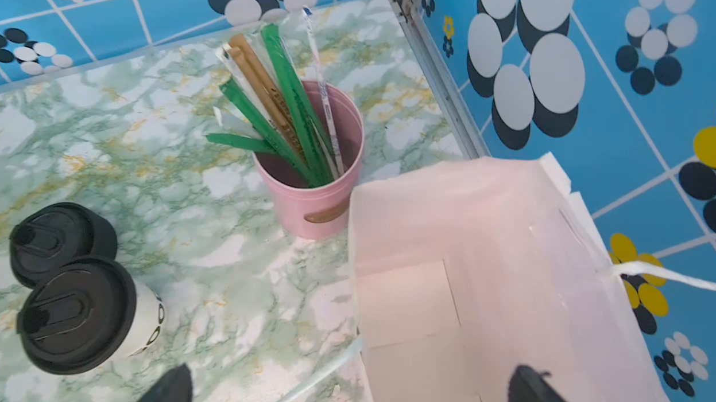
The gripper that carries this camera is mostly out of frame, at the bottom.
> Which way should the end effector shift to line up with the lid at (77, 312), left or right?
Left
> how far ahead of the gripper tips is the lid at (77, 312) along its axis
0.167 metres
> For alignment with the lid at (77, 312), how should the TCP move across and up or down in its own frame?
Left: 0.215 metres, down: 0.149 metres
